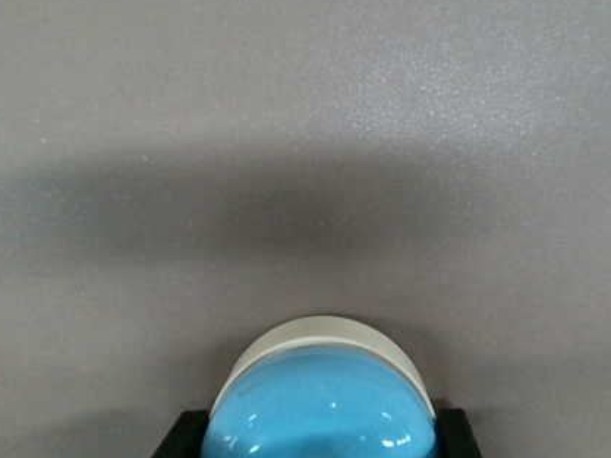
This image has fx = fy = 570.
Report the point-to-point distance between the point at 0,104 and the point at 62,426.
Options: 18cm | 2cm | 9cm | 4cm
Answer: 9cm
Give the depth of the point at 0,104 relative to the camera.
Options: 15cm | 30cm
Answer: 15cm
Check whether the distance from the camera to the point at 561,37 is below 6cm.
Options: No | Yes
Answer: No
Is the gap between the camera and the point at 462,18 smaller than 32cm?
Options: No | Yes
Answer: Yes
The point at 453,246 is how far from the camera?
Options: 15cm | 9cm
Answer: 15cm
The point at 62,426 is less than 20cm from camera, true?
Options: No | Yes
Answer: Yes
Where along the depth axis is the point at 24,233, counting from the camera?
Options: 16cm | 7cm
Answer: 16cm
camera to the point at 594,425 distance pls
Options: 26cm | 15cm
Answer: 15cm
